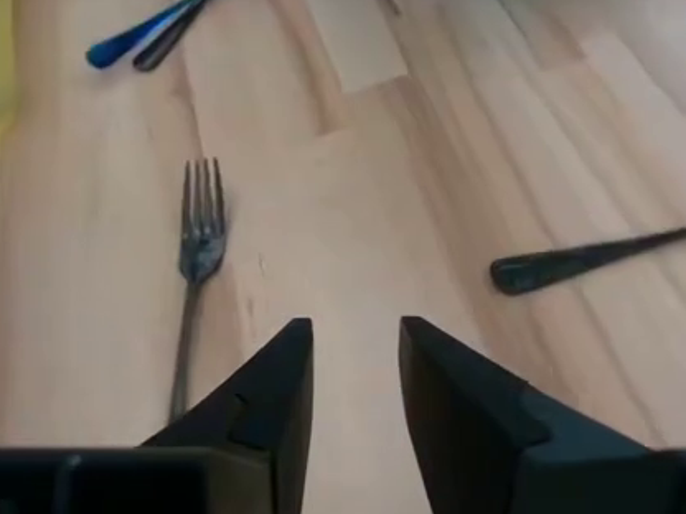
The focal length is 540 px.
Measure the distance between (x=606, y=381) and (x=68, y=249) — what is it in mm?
284

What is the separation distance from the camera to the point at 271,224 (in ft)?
0.949

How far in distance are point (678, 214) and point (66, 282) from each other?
0.317m

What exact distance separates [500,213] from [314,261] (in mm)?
97

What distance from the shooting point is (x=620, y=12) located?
0.323 metres

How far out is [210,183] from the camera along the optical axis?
12.12 inches

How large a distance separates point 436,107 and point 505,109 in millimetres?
38

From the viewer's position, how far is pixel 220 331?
26.5cm

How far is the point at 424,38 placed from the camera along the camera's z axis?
1.104 feet

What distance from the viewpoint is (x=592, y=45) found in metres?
0.315

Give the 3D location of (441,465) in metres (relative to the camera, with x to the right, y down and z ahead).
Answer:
(0.015, 0.032, 0.084)

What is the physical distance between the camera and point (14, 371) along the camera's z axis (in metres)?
0.269

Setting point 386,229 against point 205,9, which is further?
point 205,9

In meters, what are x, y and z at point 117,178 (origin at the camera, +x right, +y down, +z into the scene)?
(-0.139, -0.048, 0.320)

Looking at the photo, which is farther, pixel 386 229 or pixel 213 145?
pixel 213 145

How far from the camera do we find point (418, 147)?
0.299 m

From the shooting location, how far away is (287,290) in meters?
0.270

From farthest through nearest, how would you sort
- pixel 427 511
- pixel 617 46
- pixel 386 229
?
pixel 617 46 → pixel 386 229 → pixel 427 511

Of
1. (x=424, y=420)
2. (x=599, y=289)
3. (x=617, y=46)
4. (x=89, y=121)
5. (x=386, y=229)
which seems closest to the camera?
(x=424, y=420)

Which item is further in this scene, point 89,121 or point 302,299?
point 89,121

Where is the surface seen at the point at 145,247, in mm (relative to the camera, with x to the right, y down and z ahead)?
(-111, -5, 294)

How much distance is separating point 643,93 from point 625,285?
0.117m

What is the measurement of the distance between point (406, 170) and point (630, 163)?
112 mm
